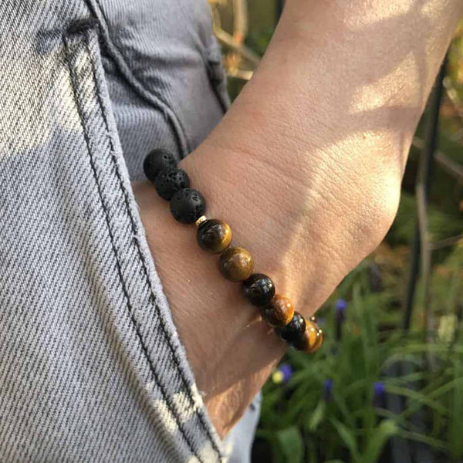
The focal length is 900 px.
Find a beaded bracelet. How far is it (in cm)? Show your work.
Position in the image: (229, 256)
Opposite edges: (147, 156), (312, 352)
Size in the image = √((312 - 147)² + (352 - 156)²) = 256 px
True size ≈ 6.0 cm
Distance = focal length · true size / size in the image = 900 · 6.0 / 256 = 21.1 cm
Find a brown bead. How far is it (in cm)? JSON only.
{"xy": [214, 235], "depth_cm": 20.5}
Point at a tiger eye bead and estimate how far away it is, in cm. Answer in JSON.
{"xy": [236, 264], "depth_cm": 20.6}
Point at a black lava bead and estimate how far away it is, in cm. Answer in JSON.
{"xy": [187, 205], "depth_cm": 20.7}
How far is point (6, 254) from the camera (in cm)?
19.8
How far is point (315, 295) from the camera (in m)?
0.23
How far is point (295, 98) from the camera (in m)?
0.21
